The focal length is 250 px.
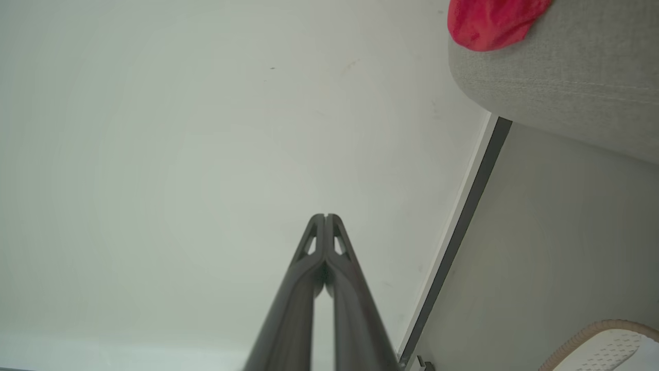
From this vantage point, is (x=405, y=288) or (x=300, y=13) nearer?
(x=300, y=13)

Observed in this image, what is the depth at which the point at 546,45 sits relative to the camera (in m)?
0.180

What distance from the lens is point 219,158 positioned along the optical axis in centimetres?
62.9

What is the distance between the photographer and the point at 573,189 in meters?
0.466

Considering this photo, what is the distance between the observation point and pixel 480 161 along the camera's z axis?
0.655 metres

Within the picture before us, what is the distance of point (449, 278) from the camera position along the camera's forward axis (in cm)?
85.1

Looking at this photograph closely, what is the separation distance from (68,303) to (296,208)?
877mm

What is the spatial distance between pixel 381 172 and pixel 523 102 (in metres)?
0.429

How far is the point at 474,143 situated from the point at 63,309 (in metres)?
1.420

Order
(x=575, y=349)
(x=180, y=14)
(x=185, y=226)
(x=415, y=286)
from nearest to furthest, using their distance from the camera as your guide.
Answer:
(x=575, y=349) → (x=180, y=14) → (x=185, y=226) → (x=415, y=286)

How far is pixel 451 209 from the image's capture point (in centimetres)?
73.0

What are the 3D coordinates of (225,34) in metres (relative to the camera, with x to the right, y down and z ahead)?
(-0.210, -0.351, 0.505)

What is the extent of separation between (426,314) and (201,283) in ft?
2.627

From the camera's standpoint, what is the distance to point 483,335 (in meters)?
0.679

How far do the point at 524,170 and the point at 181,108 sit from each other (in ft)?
2.675

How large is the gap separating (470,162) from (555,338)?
0.429 metres

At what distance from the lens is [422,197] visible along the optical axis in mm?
706

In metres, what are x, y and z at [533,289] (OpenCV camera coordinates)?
(0.453, 0.185, 0.540)

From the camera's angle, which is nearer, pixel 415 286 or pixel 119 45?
pixel 119 45

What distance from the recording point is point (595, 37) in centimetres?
14.4

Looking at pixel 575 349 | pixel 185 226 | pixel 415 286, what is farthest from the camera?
pixel 415 286

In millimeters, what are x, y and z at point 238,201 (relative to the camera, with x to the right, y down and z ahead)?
(-247, -12, 686)

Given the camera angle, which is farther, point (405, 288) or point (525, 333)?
point (405, 288)
